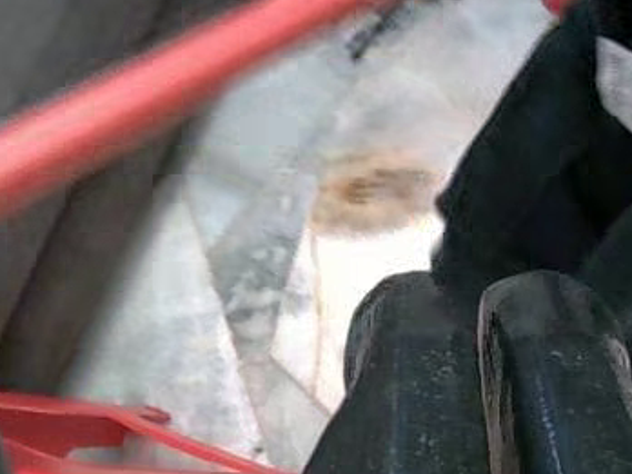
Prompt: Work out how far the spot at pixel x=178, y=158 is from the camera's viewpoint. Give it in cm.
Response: 103.1 centimeters

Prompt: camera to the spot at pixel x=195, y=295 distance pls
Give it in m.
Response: 0.943 meters

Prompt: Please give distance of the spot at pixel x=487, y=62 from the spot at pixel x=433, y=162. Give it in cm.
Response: 15.5 centimeters

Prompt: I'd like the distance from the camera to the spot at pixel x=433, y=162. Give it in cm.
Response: 89.8 centimeters

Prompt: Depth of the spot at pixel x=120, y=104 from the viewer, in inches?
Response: 4.8 inches

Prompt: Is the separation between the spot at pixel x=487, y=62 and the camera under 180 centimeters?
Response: yes

